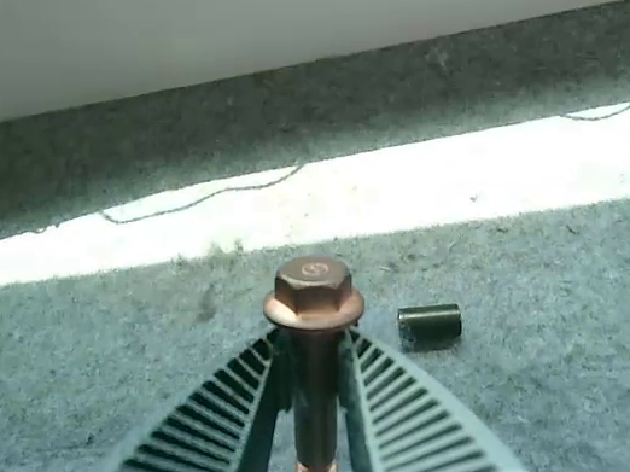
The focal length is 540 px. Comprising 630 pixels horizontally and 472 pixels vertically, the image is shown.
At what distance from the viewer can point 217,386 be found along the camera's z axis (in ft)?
0.34

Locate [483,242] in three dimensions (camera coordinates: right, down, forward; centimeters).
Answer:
(10.7, 0.4, 34.2)

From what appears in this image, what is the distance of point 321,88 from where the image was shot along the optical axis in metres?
0.45

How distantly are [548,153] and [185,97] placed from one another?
0.979ft

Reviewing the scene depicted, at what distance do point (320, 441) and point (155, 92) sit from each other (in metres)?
0.42

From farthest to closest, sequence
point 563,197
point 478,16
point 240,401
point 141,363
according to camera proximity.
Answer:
point 478,16 > point 563,197 > point 141,363 > point 240,401

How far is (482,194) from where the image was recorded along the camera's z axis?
364 mm

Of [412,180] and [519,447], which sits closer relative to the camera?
[519,447]

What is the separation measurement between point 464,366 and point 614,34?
314 millimetres

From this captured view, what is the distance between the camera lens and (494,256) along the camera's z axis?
33.5 cm

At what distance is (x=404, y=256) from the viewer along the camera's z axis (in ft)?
1.13

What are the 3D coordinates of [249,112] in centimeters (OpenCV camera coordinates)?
(-5.4, -10.1, 45.1)

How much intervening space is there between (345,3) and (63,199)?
0.885 feet

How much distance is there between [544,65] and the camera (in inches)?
16.80

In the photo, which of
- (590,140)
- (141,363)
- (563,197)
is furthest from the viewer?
(590,140)

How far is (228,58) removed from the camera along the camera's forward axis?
470mm

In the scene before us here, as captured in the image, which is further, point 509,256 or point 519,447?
point 509,256

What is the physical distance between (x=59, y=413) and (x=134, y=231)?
0.13 meters

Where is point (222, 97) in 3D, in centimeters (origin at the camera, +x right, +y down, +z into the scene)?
(-7.8, -11.8, 46.9)

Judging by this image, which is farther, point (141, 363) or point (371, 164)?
point (371, 164)

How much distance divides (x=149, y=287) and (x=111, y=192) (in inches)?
3.95

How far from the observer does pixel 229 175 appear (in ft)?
1.35

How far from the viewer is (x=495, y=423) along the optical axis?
277 mm
